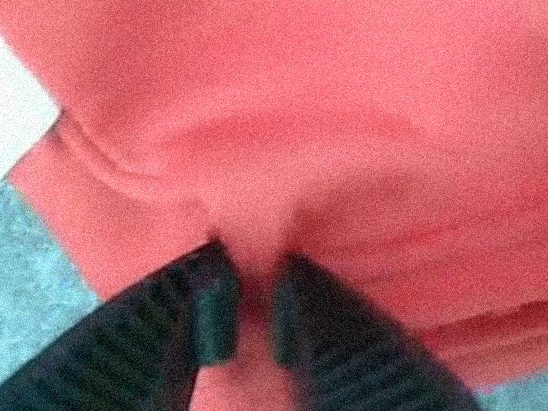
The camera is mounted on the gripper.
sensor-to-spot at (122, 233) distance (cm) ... 14.2
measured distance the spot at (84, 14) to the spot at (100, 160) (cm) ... 2.6
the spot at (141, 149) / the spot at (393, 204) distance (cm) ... 4.6
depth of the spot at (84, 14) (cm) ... 12.4
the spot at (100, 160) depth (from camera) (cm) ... 13.7
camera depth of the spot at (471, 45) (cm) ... 12.9
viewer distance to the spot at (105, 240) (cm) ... 14.2
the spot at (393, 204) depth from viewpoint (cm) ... 14.0
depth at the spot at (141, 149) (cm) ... 13.6
